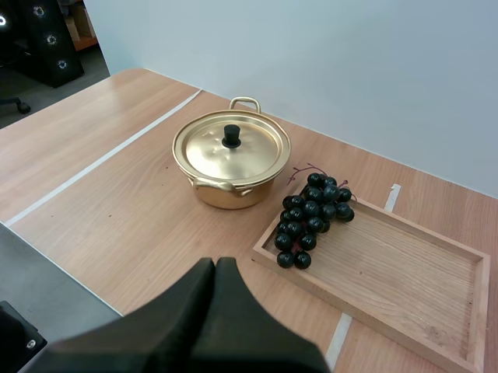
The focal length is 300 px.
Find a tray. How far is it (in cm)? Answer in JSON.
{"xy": [405, 265], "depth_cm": 38.3}
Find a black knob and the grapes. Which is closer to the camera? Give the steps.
Black knob: at (231, 136), depth ≈ 41.3 cm
Grapes: at (311, 214), depth ≈ 37.2 cm
Comparison: 37.2 < 41.3
Answer: grapes
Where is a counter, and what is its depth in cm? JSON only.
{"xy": [117, 210], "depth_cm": 43.7}
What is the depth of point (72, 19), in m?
2.058
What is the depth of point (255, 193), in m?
0.420
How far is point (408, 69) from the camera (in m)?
0.434
